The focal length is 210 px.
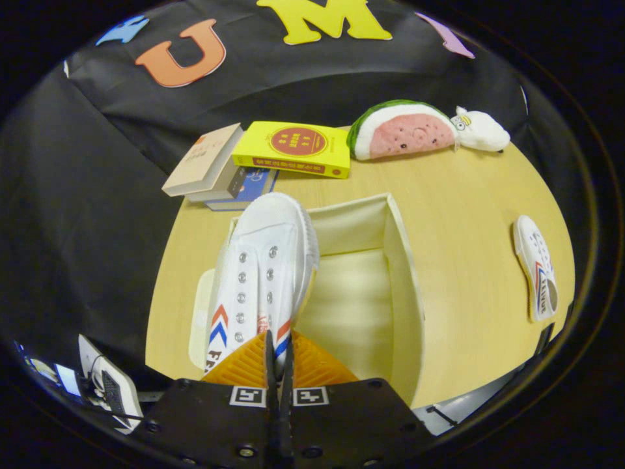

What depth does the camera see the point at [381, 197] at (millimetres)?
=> 209 millimetres
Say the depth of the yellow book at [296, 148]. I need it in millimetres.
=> 460 millimetres
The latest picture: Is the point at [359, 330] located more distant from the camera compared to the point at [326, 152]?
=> no
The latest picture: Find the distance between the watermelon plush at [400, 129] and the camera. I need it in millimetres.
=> 395 millimetres
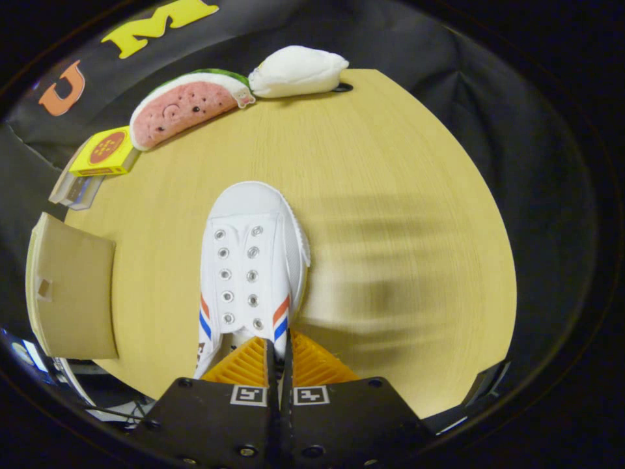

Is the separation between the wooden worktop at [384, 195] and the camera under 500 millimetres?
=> yes
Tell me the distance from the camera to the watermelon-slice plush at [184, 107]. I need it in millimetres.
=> 285 millimetres
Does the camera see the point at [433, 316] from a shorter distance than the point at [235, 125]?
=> yes
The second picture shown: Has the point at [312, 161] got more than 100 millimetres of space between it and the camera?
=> yes
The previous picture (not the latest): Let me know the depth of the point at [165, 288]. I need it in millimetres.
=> 454 millimetres
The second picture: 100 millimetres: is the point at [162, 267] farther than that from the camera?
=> yes
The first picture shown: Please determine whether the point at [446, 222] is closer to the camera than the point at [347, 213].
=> no
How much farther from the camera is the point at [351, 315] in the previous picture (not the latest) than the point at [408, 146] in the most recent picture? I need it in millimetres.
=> 47 millimetres
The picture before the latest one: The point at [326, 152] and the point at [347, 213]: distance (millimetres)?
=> 301 millimetres
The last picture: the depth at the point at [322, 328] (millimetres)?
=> 187 millimetres
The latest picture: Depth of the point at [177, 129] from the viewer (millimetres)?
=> 335 millimetres
